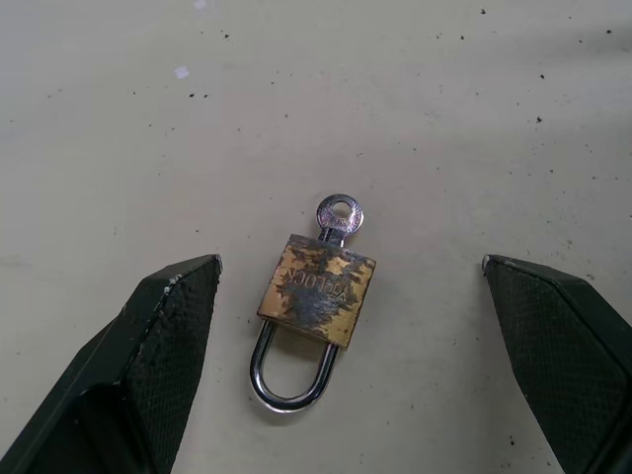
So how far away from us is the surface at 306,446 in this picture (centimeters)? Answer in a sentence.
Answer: The surface at 306,446 has a depth from the camera of 9.3 centimetres.
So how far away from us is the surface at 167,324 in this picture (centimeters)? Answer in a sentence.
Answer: The surface at 167,324 has a depth from the camera of 7.1 centimetres.
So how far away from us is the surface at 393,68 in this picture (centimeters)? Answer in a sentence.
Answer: The surface at 393,68 has a depth from the camera of 13.5 centimetres.
